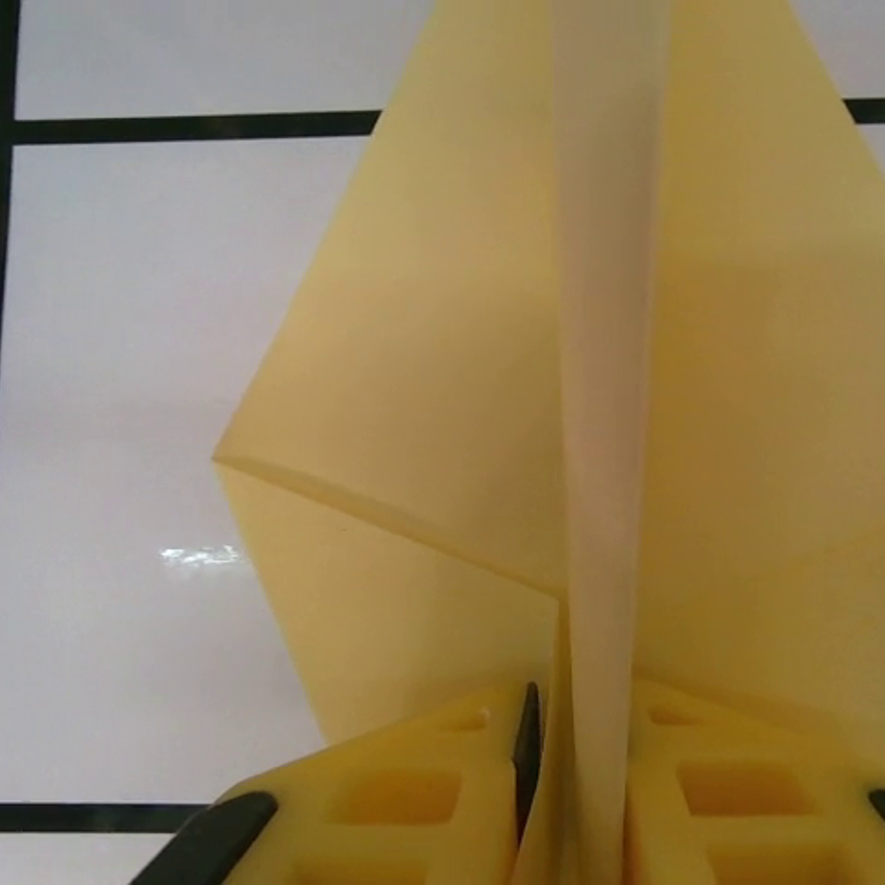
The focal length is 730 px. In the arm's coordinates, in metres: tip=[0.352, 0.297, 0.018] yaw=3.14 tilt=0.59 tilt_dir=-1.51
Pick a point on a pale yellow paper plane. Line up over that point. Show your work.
Pale yellow paper plane: pixel (476, 483)
Where the gripper would land: (570, 710)
Error right in the image ≈ -0.012 m
Error up in the image ≈ 0.031 m
Image right, in the arm's axes = (cos(yaw), sin(yaw)) = (cos(3.14), sin(3.14)) = (-1.000, 0.002)
Image up, in the arm's axes = (-sin(yaw), cos(yaw)) = (-0.002, -1.000)
Move = error right * image right + error up * image up = -0.012 * (-1.000, 0.002) + 0.031 * (-0.002, -1.000) = (0.012, -0.031) m
Target = tip + move = (0.352, 0.297) + (0.012, -0.031) = (0.364, 0.266) m
Distance to move = sqrt(0.012^2 + (-0.031)^2) = 0.033 m
Lined up to begin with (within 0.02 m)? 0.033 >= 0.02, so no
